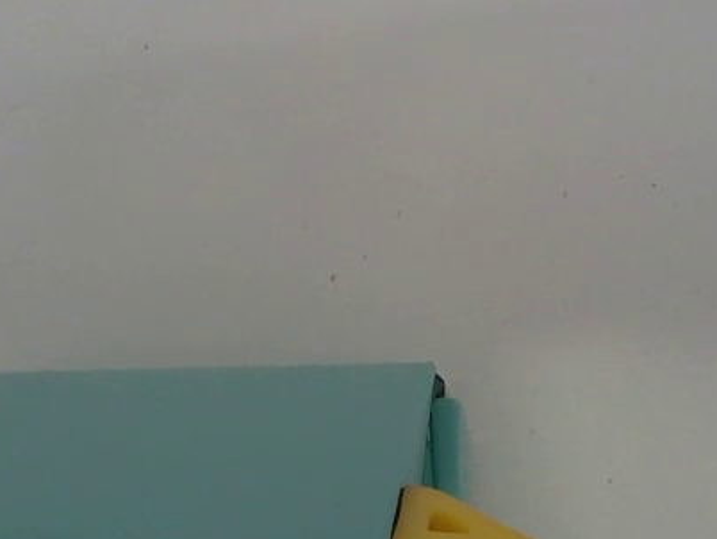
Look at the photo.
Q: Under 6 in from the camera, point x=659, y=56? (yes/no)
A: No.
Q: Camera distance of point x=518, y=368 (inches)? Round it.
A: Approx. 8 in.
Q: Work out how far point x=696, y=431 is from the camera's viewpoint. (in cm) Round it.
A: Approx. 18 cm.
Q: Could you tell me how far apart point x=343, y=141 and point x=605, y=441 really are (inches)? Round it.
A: Approx. 5 in.
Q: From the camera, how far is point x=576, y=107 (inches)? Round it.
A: Approx. 8 in.
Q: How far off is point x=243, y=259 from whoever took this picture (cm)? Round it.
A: Approx. 22 cm.
